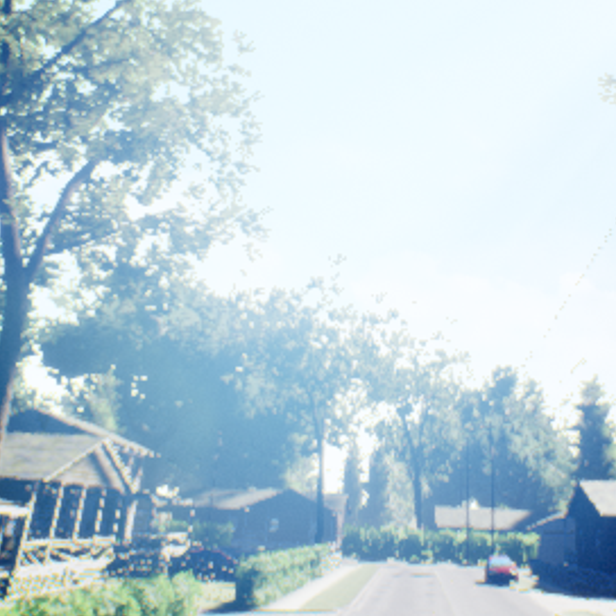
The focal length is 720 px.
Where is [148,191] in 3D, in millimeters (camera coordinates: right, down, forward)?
(-5195, -4136, 24743)

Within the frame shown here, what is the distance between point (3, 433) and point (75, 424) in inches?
1616

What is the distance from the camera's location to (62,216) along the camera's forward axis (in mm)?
21887

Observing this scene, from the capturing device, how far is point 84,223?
2057 centimetres

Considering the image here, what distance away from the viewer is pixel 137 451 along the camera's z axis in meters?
66.9

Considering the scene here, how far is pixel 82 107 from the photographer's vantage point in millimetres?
23310

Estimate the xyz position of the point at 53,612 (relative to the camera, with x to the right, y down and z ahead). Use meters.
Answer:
(-4.21, 4.97, 14.29)

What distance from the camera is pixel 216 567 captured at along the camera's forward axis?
44416 mm

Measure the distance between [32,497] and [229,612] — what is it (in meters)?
9.98

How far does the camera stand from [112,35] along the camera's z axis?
1655cm

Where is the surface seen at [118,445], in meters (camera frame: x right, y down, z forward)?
(-13.68, 9.43, 59.62)

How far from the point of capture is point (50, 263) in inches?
3049

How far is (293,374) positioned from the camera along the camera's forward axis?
68593 mm

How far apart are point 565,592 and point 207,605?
2323cm

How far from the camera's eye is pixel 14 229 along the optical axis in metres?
20.3
